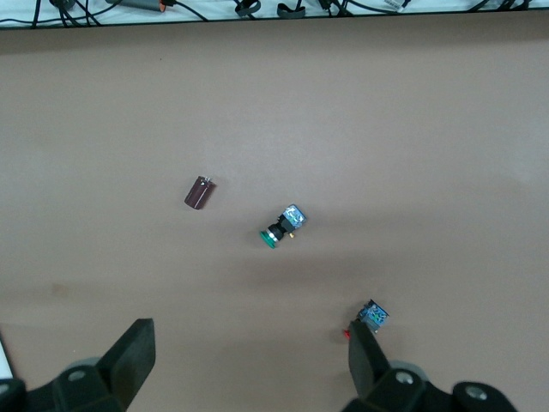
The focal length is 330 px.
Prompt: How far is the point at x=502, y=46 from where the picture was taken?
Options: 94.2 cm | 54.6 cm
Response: 54.6 cm

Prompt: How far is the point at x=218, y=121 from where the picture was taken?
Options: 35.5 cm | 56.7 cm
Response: 56.7 cm

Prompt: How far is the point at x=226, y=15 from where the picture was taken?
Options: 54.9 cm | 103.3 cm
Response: 54.9 cm

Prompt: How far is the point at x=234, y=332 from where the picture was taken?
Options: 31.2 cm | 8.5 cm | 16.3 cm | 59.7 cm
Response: 59.7 cm

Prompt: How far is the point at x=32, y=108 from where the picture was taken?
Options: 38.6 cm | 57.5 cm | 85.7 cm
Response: 57.5 cm

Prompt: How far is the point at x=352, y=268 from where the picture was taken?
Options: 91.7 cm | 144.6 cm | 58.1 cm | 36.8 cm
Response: 58.1 cm

